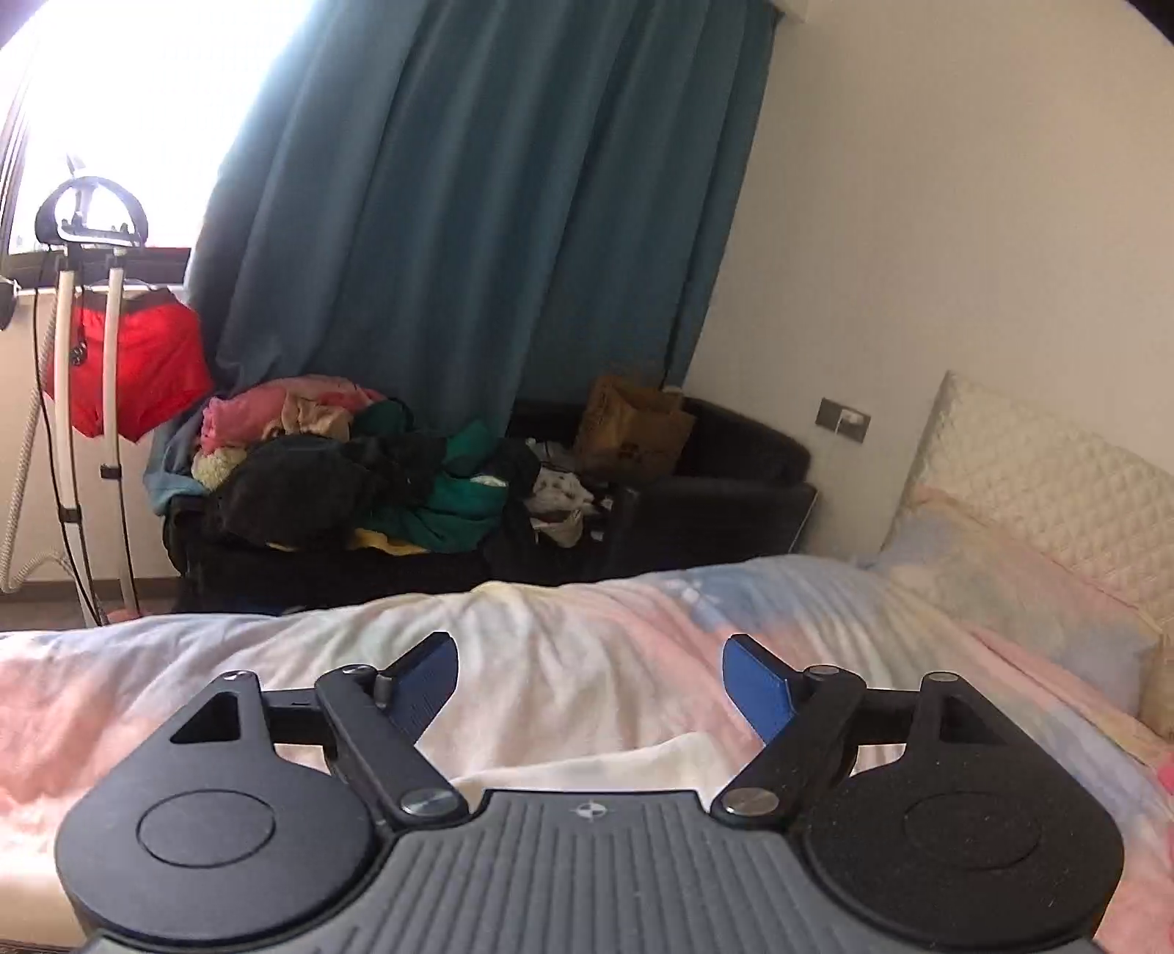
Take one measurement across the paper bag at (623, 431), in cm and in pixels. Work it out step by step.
Actual size ≈ 30.8 cm
Endpoints: (581, 420), (683, 447)
Size in the image = sqrt((683 - 581)^2 + (447 - 420)^2) = 106 px
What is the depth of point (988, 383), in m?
1.035
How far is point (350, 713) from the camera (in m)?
0.080
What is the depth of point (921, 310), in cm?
116.9
